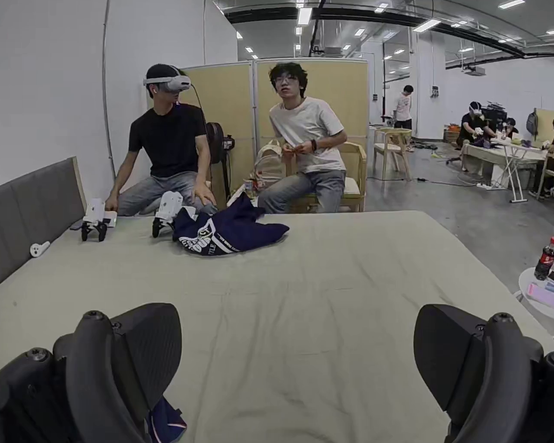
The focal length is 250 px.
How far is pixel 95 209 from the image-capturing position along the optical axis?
3.396ft

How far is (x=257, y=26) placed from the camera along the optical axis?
5.285 meters

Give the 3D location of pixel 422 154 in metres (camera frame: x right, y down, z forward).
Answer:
(3.343, -1.478, 4.829)

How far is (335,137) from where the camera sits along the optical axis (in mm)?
1427

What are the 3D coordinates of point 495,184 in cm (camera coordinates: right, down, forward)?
(321.5, -44.6, 261.8)

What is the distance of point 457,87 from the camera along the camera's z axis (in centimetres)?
560.3

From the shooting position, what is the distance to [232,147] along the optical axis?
2003 millimetres

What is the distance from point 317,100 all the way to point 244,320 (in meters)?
1.391

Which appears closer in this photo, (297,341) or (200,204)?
(297,341)

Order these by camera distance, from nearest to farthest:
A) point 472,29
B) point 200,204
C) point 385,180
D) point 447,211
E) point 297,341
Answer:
point 297,341
point 200,204
point 447,211
point 385,180
point 472,29

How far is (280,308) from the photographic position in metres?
0.641

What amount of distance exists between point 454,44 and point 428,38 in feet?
4.106

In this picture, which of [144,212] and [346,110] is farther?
[346,110]

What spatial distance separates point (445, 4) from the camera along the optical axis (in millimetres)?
3984

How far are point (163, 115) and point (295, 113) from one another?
0.837 m

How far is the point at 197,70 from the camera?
1778 millimetres

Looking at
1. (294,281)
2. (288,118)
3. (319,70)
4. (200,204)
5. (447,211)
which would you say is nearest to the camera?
(294,281)

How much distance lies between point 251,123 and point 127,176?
3.703 ft

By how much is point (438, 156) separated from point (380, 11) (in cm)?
432.0

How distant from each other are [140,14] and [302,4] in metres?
5.211

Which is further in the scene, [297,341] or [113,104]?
[113,104]

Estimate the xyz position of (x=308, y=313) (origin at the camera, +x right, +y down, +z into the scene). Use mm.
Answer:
(78, 244, 616)

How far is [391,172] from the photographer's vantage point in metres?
3.542
